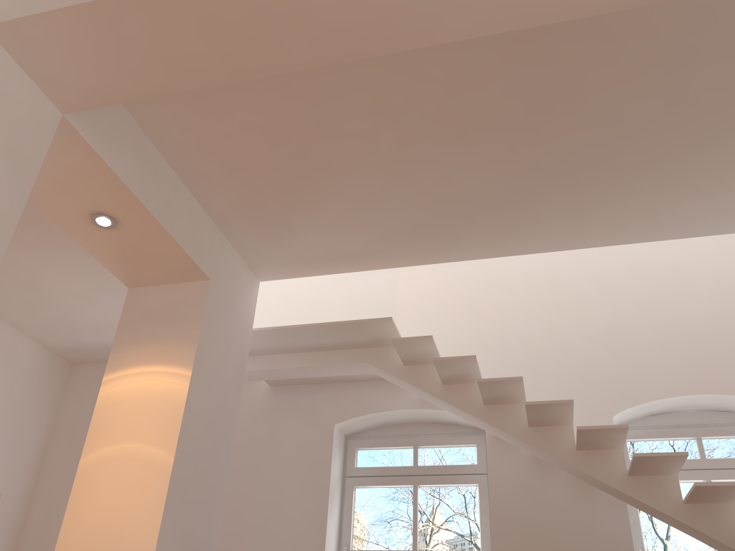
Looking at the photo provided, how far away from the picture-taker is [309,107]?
3436 mm

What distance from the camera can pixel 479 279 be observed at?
5.95 m

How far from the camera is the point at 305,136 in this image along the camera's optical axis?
143 inches

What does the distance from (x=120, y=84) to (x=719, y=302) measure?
4.80 m

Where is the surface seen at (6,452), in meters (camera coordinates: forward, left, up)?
(5.75, 3.26, -1.60)

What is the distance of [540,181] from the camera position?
3.86 meters

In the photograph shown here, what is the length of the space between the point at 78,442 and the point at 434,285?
375 cm

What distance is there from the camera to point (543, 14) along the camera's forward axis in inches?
96.0

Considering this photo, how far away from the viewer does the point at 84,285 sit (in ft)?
17.1

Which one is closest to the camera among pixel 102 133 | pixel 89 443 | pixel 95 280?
pixel 102 133

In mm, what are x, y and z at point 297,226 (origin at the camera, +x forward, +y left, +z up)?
(4379, 481, 338)

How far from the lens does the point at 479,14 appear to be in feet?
8.05

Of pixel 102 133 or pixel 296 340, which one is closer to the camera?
pixel 102 133

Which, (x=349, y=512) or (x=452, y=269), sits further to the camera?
(x=452, y=269)

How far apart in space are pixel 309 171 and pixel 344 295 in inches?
98.6

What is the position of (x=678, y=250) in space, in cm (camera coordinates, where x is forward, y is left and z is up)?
(558, -273, 22)

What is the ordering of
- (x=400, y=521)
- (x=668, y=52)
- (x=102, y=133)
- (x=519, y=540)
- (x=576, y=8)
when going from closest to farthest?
1. (x=576, y=8)
2. (x=668, y=52)
3. (x=102, y=133)
4. (x=519, y=540)
5. (x=400, y=521)

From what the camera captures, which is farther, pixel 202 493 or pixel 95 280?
pixel 95 280

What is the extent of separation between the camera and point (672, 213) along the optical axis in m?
4.07

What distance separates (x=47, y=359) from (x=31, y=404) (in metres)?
0.47

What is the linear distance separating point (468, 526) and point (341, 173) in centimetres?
461

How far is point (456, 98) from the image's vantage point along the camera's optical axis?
3.34 metres

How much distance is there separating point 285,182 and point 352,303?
2.38 meters
